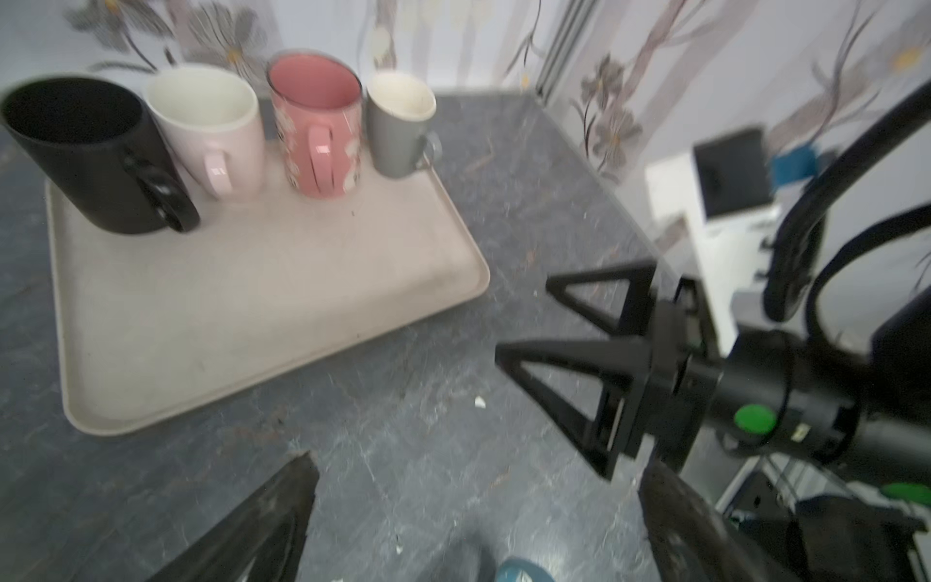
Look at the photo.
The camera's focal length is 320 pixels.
Sorting detections by x ascending, would the black mug at column 95, row 156 come before or after an object sitting exactly at the image centre?
A. after
B. before
=> B
Suppose a robot must pull the black mug at column 95, row 156, not push it, so it ends up further off-centre in the image. Which side of the black mug at column 95, row 156 should the gripper hold, left or right?
A. left
B. right
=> A
